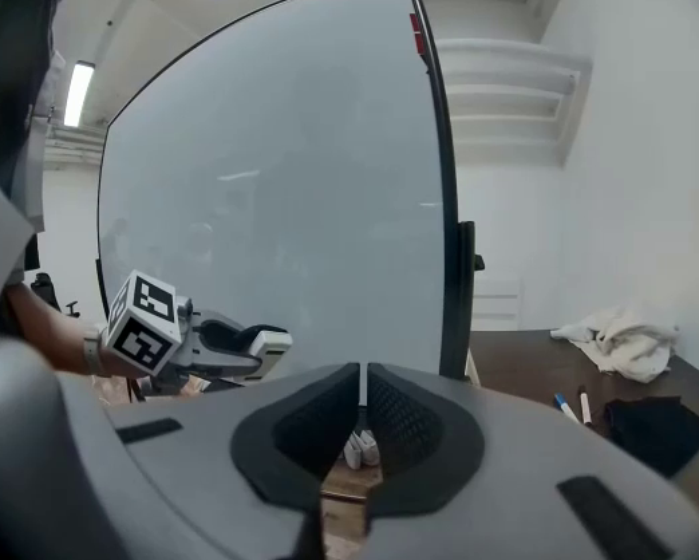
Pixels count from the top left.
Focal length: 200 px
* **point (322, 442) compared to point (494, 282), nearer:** point (322, 442)
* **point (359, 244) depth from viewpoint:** 285 millimetres
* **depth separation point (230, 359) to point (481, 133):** 752 millimetres
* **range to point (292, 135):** 274 millimetres
